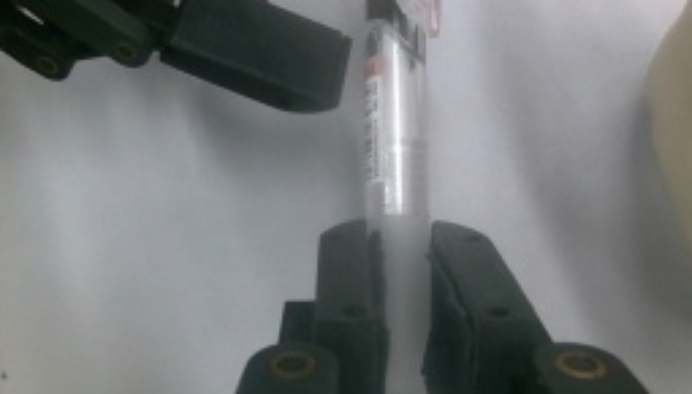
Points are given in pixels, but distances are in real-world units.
Between the point at (139, 126) and the point at (392, 311), the distance is 123 mm.
Of the point at (17, 213) and the point at (514, 349), the more remote from the camera is the point at (17, 213).
Out of the point at (557, 69) and the point at (392, 311), closest to the camera is the point at (392, 311).
The image puts the point at (158, 245) at a depth of 167 mm.
The point at (142, 297) appears at a camera distance of 164 mm.
From the viewpoint of this photo, the point at (139, 126) is 180 mm away.
